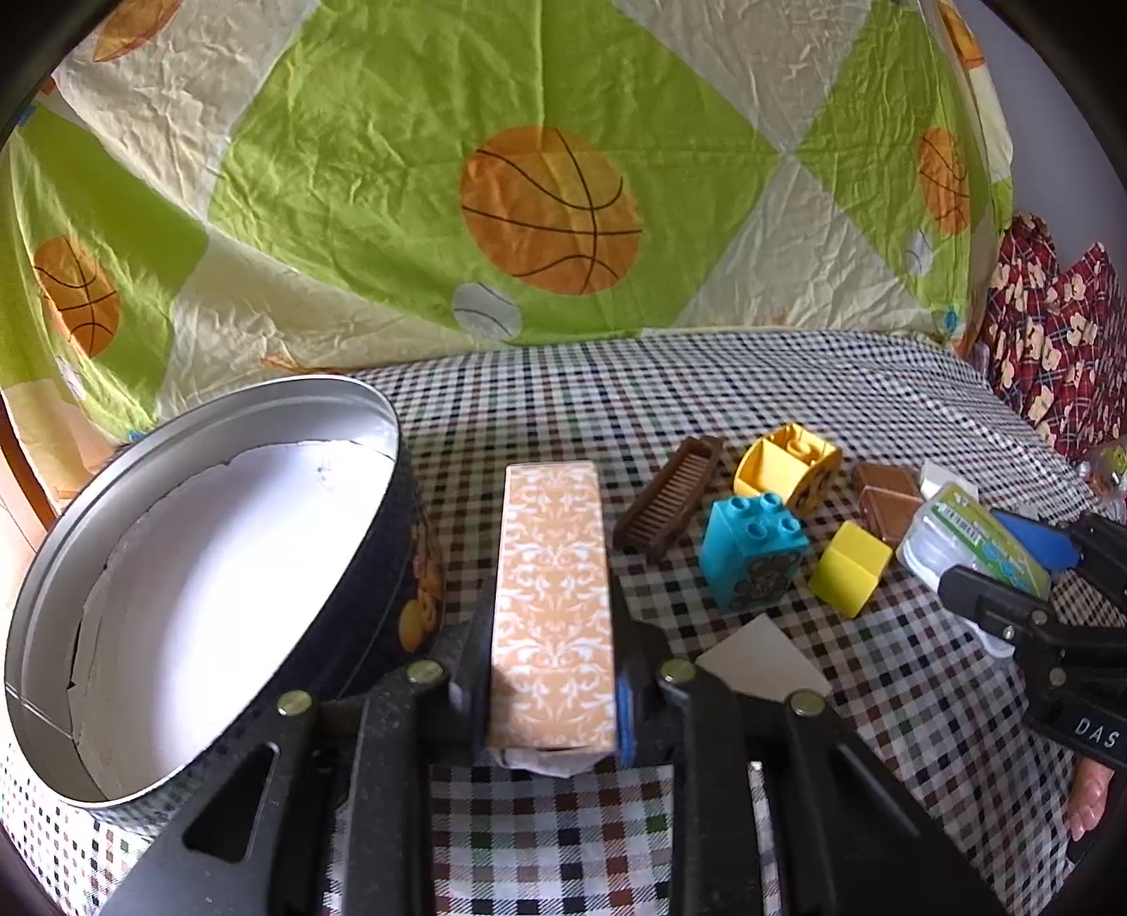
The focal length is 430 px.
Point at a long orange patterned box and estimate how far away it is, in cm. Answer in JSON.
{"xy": [553, 607], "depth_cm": 9.0}
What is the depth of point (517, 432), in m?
0.284
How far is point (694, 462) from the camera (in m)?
0.229
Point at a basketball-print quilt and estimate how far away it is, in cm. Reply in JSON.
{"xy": [550, 212], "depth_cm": 30.7}
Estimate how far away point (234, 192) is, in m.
0.226
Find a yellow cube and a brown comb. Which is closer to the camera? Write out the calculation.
Yellow cube: at (849, 568), depth ≈ 14.6 cm
Brown comb: at (670, 508), depth ≈ 20.2 cm
Comparison: 14.6 < 20.2
Answer: yellow cube
